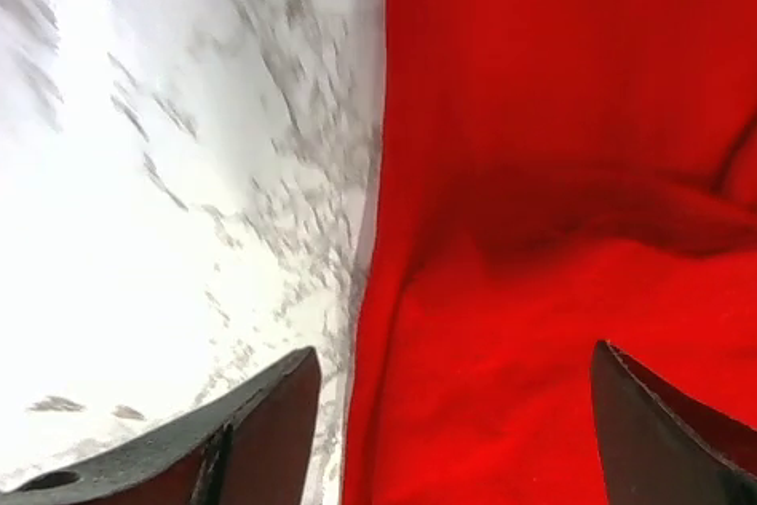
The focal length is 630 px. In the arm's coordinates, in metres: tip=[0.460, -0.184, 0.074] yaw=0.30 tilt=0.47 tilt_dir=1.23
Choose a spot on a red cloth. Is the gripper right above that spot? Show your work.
Red cloth: at (671, 138)
Going straight down, the gripper lands at: (407, 268)
Offset right in the picture ≈ 0.082 m
Offset up in the picture ≈ 0.034 m
Picture right, in the arm's axes = (cos(yaw), sin(yaw)) = (cos(0.30), sin(0.30)) = (0.955, 0.296)
Picture up, in the arm's axes = (-sin(yaw), cos(yaw)) = (-0.296, 0.955)
Move = offset right · picture right + offset up · picture up = 0.082 · (0.955, 0.296) + 0.034 · (-0.296, 0.955) = (0.068, 0.057) m
Target = tip + move = (0.460, -0.184) + (0.068, 0.057) = (0.528, -0.127) m
Distance to move = √(0.068² + 0.057²) = 0.089 m
Lined up (within 0.02 m)? 0.089 ≥ 0.02, so no
